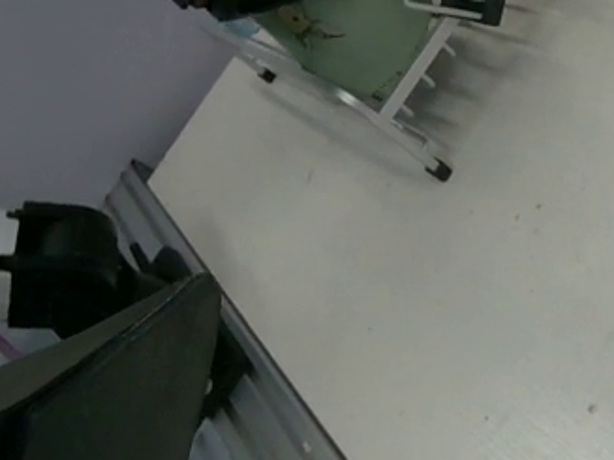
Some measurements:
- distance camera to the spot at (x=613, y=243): 36.9 cm
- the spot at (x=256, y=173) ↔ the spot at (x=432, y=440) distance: 33.1 cm
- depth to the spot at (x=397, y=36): 44.9 cm
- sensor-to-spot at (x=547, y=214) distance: 40.9 cm
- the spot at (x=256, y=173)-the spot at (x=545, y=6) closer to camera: the spot at (x=545, y=6)
